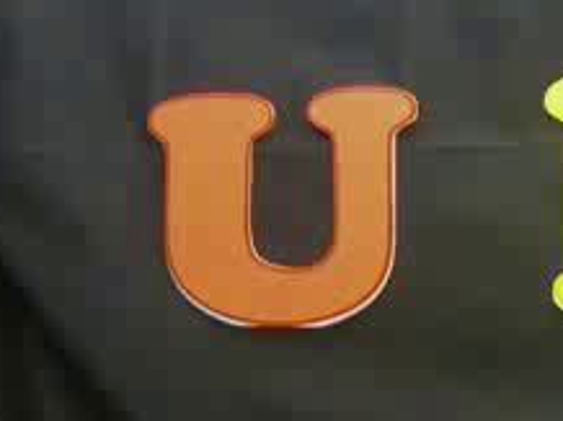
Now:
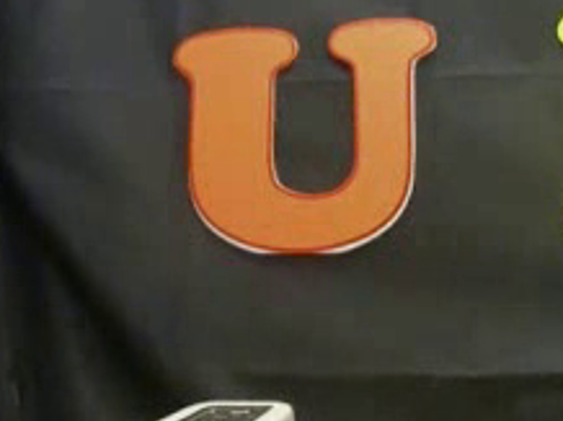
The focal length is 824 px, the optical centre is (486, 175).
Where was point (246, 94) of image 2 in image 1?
[222, 162]
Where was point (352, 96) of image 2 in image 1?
[332, 167]
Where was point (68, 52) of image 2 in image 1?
[40, 114]
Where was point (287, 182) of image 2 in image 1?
[266, 254]
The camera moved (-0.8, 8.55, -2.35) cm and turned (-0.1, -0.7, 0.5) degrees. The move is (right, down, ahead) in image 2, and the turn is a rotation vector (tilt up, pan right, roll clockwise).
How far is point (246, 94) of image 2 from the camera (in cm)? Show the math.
Match in image 1: (222, 162)
Lens distortion: too large to triangulate
Estimated depth ~ 87.7 cm
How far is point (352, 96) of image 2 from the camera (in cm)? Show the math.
Match in image 1: (332, 167)
Lens distortion: too large to triangulate
Estimated depth ~ 88.3 cm
